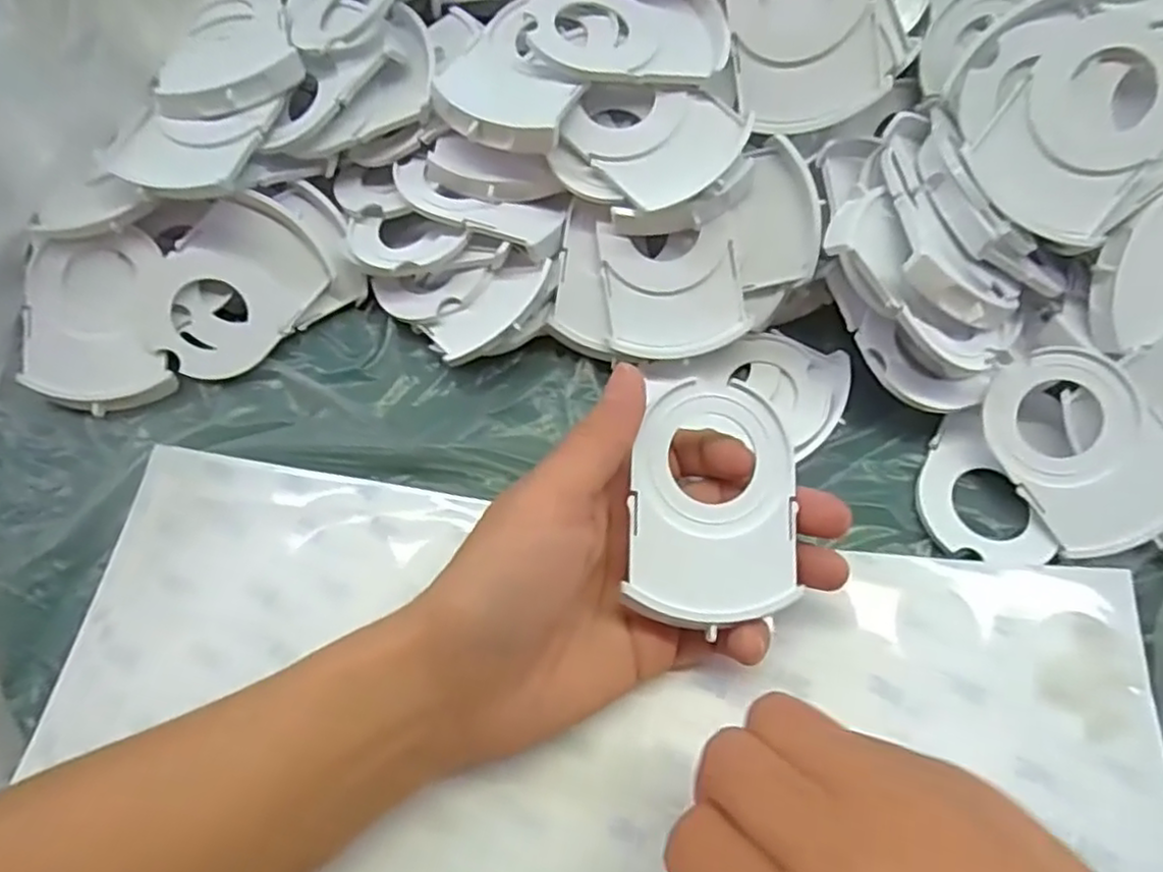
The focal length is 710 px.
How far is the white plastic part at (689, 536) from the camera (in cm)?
22.6
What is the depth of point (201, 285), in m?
0.297
